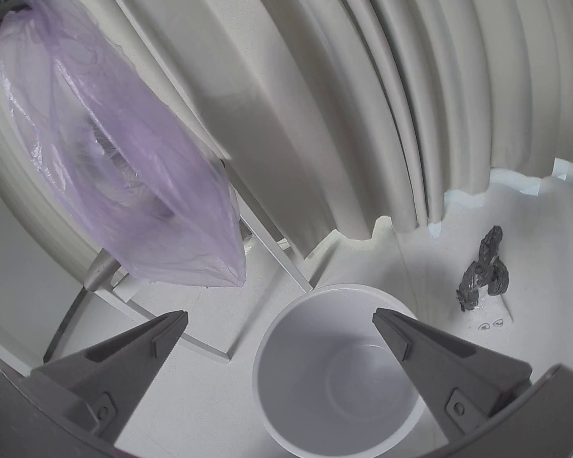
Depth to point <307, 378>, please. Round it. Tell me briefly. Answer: Relative to the camera, point <307, 378> sits at a depth of 34 cm.
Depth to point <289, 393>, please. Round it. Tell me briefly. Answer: Relative to the camera, point <289, 393> sits at a depth of 28 cm.
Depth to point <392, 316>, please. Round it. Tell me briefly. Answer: Relative to the camera, point <392, 316> sits at a depth of 8 cm.
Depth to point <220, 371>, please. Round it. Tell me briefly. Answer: Relative to the camera, point <220, 371> sits at a depth of 52 cm.
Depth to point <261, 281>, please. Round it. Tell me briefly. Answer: Relative to the camera, point <261, 281> sits at a depth of 72 cm.
